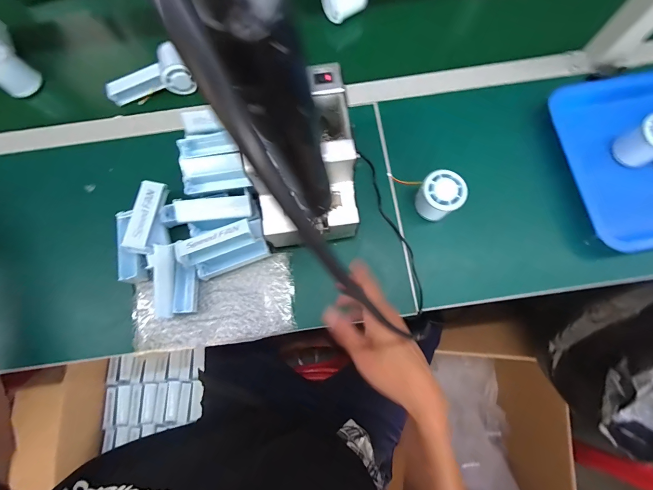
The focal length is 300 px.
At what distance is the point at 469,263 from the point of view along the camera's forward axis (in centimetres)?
45.6

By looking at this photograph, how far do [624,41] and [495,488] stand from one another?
1107mm

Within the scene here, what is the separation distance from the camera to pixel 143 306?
0.44 meters

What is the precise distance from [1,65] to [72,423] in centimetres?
78.2

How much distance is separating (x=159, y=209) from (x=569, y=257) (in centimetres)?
60.5

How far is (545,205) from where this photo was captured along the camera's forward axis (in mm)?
459

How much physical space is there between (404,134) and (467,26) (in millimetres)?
671

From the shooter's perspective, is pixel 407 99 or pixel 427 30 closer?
pixel 407 99

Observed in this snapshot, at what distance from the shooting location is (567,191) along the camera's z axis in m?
0.45

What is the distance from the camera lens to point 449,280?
1.463 feet

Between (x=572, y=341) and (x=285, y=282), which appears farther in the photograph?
(x=572, y=341)

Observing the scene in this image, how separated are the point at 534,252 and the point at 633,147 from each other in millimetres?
223

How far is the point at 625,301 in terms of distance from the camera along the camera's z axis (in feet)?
1.75

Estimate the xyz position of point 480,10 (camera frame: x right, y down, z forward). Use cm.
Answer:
(42.9, -65.3, 84.5)

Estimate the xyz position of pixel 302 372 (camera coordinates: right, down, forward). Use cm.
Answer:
(-5.4, 29.1, 69.1)

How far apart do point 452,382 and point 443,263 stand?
2.456ft

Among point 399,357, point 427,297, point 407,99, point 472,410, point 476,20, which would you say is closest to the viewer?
point 399,357

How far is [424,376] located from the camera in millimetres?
309

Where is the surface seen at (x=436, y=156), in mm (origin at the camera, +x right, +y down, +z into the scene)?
(181, -145, 496)

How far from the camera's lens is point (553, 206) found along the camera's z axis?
1.497ft

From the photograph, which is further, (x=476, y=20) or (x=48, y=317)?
(x=476, y=20)

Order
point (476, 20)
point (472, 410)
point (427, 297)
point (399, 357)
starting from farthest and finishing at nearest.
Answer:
1. point (472, 410)
2. point (476, 20)
3. point (427, 297)
4. point (399, 357)

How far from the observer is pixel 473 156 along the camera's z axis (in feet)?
1.61
